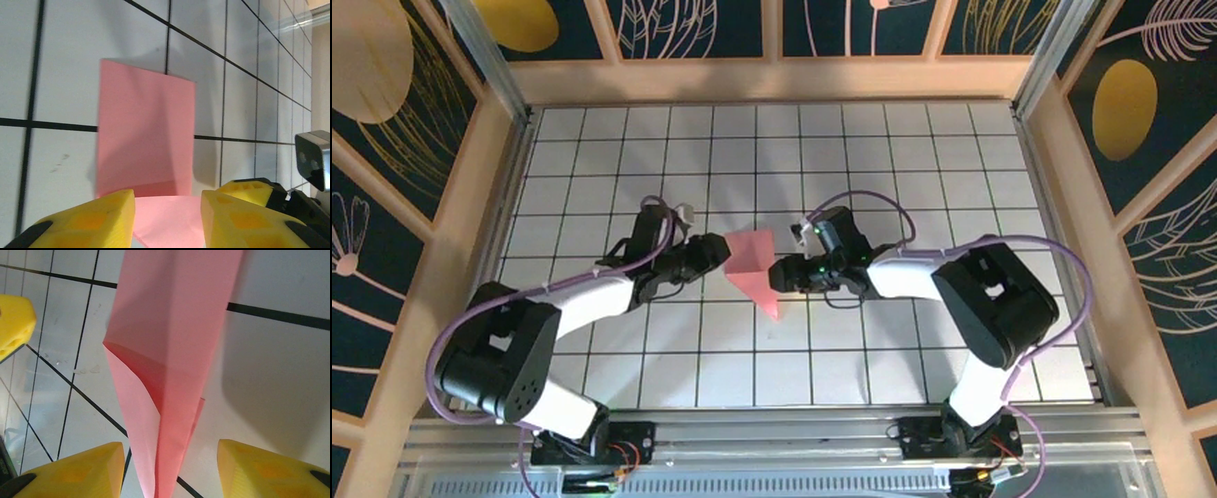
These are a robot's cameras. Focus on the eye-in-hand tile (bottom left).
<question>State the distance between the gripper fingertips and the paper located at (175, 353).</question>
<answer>2.2 inches in a straight line.</answer>
